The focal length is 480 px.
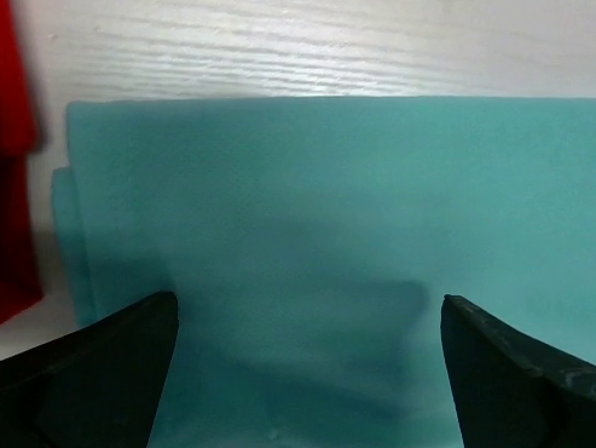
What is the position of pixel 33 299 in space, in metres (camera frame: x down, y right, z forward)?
(0.023, -0.081, 0.148)

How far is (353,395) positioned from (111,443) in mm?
90

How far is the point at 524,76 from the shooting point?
0.519 feet

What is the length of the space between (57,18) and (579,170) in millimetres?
175

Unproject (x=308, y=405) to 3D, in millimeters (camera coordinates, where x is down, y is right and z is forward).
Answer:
(65, 4, 167)

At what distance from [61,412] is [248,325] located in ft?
0.254

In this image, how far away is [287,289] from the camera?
159mm

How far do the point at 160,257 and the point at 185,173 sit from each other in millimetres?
28

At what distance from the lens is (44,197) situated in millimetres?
144

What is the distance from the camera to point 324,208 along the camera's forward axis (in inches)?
6.17

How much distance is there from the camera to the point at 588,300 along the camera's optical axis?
0.177 metres

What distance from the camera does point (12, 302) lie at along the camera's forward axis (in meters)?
0.142

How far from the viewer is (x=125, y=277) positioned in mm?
153

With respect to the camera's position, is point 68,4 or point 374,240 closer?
point 68,4

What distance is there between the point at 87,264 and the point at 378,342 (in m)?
0.101

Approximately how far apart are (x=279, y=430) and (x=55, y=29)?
0.144 meters

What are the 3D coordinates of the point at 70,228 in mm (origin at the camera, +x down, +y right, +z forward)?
(1, -69, 147)

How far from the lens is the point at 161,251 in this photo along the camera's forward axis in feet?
0.500

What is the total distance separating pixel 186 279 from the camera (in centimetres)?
15.5

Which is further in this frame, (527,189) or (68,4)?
(527,189)
